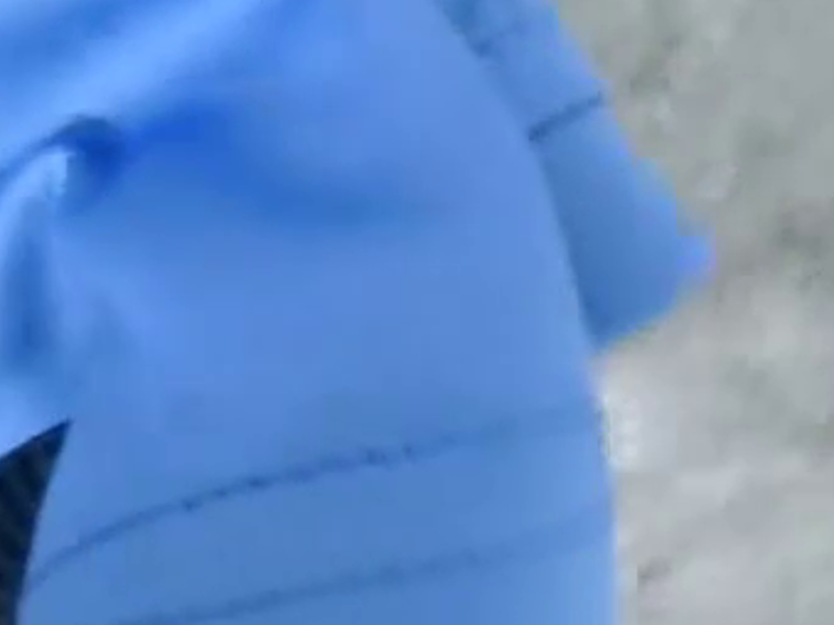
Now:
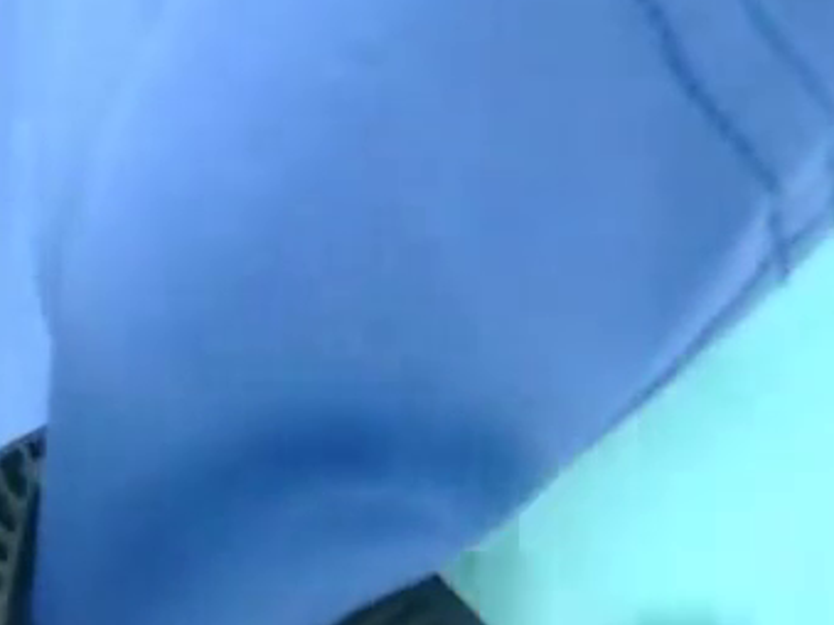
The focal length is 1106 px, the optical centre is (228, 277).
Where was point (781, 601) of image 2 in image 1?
out of view
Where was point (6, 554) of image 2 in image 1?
on the gripper
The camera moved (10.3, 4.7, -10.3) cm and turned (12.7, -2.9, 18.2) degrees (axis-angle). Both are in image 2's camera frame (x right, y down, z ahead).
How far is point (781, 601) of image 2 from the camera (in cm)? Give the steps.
In image 1: out of view, so can't triangulate
Estimated depth ≈ 22.3 cm
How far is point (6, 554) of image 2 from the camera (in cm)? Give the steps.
In image 1: it moves with the camera, so can't triangulate
Estimated depth ≈ 10.8 cm
